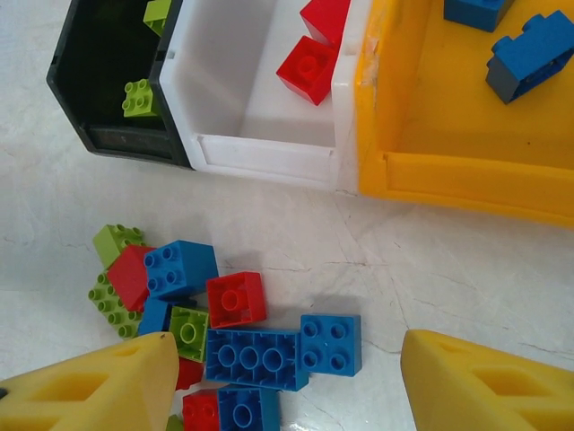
Input: I'm trying to figure out which is farther from the gripper's fingertips, the white bin located at (x=261, y=153) or the black bin located at (x=126, y=145). Which is it?
Output: The black bin
Input: If the black bin located at (x=126, y=145) is the reference, is the orange bin located at (x=448, y=171) farther from the camera or closer?
Output: Closer
Input: gripper needs to back off from the orange bin located at (x=448, y=171) — up or down in the frame?
Output: Down
Input: left or right: which way does the orange bin located at (x=448, y=171) go to reach the black bin located at (x=126, y=145)?
Output: Left
